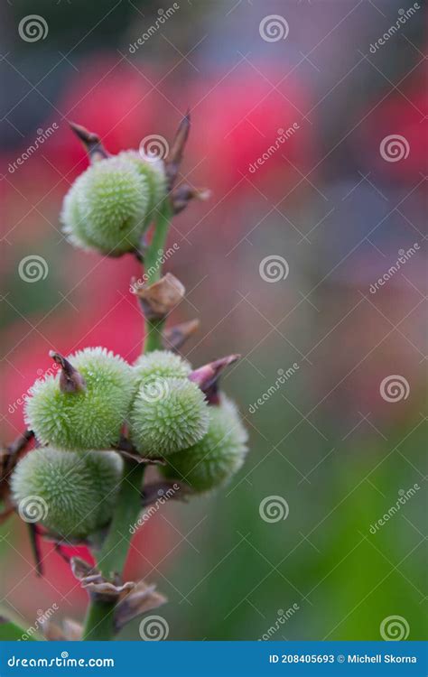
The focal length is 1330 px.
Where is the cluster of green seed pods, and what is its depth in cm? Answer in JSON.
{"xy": [102, 425], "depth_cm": 30.1}
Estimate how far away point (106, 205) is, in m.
0.32
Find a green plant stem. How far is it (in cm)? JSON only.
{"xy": [133, 471], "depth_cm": 31.2}
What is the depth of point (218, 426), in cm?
31.9
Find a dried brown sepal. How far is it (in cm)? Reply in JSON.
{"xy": [177, 150], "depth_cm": 31.9}
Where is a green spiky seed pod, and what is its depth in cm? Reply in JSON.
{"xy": [67, 490], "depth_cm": 31.6}
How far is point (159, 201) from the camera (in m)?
0.33
